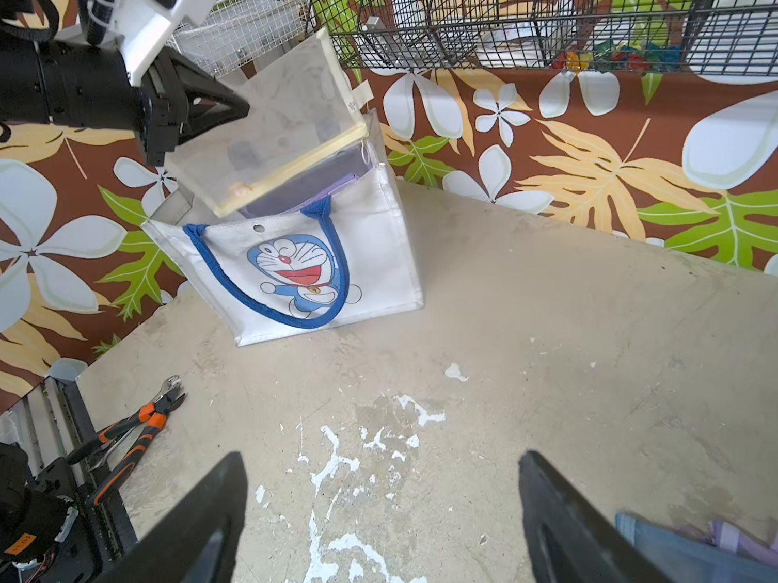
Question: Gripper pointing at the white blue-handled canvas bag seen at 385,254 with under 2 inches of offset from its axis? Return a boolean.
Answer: false

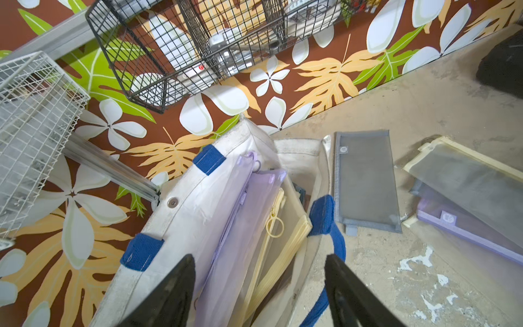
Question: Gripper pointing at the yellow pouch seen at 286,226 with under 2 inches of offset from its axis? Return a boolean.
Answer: false

